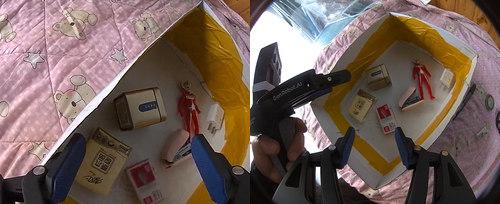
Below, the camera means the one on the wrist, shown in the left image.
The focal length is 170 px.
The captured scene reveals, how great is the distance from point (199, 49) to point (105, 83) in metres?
0.17

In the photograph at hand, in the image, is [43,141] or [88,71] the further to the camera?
[88,71]

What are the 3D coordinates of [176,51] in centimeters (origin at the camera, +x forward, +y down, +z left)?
(29.6, -9.3, -9.6)

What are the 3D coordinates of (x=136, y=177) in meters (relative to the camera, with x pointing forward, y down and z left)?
(0.221, 0.106, -0.014)

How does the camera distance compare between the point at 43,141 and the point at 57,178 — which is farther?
the point at 43,141

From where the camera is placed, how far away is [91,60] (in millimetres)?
239

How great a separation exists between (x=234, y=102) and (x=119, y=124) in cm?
23.8

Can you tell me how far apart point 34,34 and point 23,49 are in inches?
1.10

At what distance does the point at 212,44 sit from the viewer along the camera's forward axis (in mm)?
238

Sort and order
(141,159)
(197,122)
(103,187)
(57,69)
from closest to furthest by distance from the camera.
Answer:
1. (103,187)
2. (57,69)
3. (141,159)
4. (197,122)

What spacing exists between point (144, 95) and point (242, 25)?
0.44 metres

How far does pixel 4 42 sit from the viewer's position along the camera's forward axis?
19.3cm

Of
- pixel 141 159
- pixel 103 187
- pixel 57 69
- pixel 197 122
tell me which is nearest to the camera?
pixel 103 187

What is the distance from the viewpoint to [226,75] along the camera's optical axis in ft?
0.87

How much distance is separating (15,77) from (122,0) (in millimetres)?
227

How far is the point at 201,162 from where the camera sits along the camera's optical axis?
3.67 inches

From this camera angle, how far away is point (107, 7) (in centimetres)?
26.1

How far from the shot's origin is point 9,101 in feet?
0.61

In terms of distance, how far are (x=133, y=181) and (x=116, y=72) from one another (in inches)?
6.40

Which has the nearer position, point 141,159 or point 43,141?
point 43,141

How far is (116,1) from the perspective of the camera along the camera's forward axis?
0.27m

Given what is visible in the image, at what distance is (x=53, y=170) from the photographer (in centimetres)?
7.7

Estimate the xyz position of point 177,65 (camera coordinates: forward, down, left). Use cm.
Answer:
(29.7, -6.7, -9.7)
